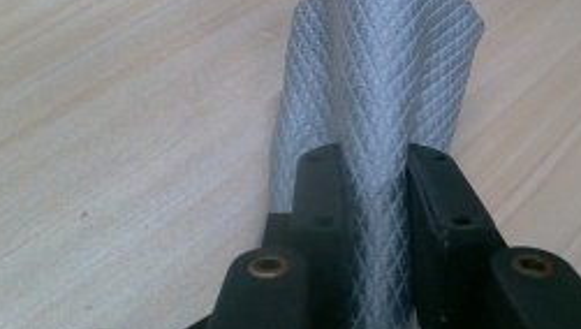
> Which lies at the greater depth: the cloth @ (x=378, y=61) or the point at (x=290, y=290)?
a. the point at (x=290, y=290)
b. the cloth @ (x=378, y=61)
b. the cloth @ (x=378, y=61)
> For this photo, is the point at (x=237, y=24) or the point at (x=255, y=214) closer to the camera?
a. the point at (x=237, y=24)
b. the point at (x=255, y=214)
b. the point at (x=255, y=214)
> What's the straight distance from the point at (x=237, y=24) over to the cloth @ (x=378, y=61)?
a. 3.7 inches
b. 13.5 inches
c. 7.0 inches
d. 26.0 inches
a. 3.7 inches
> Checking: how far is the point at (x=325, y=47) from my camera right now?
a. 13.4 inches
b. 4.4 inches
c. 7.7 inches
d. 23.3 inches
b. 4.4 inches
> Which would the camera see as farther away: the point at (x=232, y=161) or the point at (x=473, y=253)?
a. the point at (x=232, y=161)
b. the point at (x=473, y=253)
a. the point at (x=232, y=161)
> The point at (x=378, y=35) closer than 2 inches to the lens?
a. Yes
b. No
b. No
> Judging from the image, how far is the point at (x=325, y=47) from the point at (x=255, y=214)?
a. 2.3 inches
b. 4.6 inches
a. 2.3 inches
